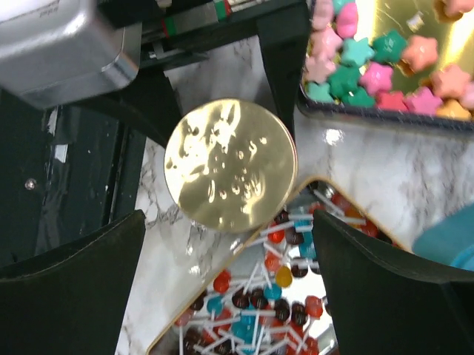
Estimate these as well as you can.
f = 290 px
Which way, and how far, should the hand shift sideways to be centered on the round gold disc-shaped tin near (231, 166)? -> Right by 0.2 cm.
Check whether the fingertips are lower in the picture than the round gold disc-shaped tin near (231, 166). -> Yes.
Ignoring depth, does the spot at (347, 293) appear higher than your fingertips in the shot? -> No.
